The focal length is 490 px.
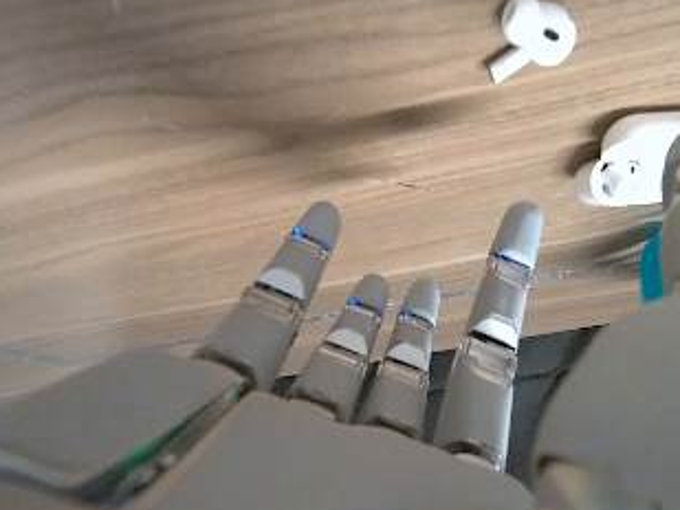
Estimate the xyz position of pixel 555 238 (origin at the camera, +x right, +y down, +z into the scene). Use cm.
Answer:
(15.1, -1.1, 32.4)

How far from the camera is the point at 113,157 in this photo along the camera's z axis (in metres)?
0.220

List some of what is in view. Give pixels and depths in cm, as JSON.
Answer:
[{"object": "small white AirPod", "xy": [533, 31], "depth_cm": 15.5}]

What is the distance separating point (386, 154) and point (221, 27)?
0.282 feet

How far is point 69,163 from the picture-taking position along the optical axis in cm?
22.3

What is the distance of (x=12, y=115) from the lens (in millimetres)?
196

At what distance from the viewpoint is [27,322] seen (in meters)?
0.399

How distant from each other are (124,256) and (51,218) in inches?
1.92

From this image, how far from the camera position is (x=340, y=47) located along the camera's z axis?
17.0 cm

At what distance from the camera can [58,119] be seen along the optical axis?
19.9 cm

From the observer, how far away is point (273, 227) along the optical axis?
0.283m

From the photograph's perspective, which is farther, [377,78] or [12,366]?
[12,366]

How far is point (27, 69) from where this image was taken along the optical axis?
0.584ft

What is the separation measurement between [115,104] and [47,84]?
1.9cm

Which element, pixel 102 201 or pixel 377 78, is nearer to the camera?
pixel 377 78

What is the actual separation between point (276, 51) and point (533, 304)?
391 millimetres

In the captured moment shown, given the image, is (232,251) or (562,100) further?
(232,251)

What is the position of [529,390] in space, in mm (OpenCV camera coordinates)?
(257, 169, 613)
